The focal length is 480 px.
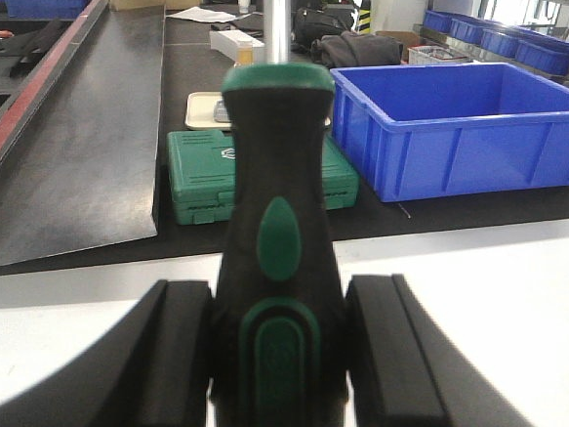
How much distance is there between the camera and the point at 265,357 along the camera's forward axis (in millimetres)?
101

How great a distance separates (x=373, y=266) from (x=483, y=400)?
2.551ft

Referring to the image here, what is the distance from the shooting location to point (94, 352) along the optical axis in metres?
0.09

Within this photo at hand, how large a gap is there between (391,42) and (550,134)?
2.554 feet

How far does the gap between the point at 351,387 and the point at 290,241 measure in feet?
0.11

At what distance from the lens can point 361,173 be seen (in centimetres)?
101.5

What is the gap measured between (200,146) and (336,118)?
13.53 inches

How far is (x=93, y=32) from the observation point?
1934 millimetres

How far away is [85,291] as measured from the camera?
2.496ft

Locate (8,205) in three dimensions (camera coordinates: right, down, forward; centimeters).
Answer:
(-49.0, -1.4, 85.6)

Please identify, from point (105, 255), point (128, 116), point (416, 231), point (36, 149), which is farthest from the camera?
point (128, 116)

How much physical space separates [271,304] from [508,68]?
4.162 feet

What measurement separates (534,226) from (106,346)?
1.02 meters

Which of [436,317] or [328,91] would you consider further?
[436,317]

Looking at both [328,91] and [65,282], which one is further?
[65,282]

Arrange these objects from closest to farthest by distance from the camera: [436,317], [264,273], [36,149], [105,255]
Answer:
1. [264,273]
2. [436,317]
3. [105,255]
4. [36,149]

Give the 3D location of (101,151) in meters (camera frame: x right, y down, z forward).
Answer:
(-0.387, -0.131, 1.017)

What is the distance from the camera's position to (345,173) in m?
0.89

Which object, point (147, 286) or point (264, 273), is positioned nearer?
point (264, 273)

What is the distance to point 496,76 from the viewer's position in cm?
120.4

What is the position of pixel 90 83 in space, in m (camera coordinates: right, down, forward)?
(-0.576, -0.386, 1.414)

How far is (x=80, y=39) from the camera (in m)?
1.79

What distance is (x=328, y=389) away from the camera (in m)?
0.10
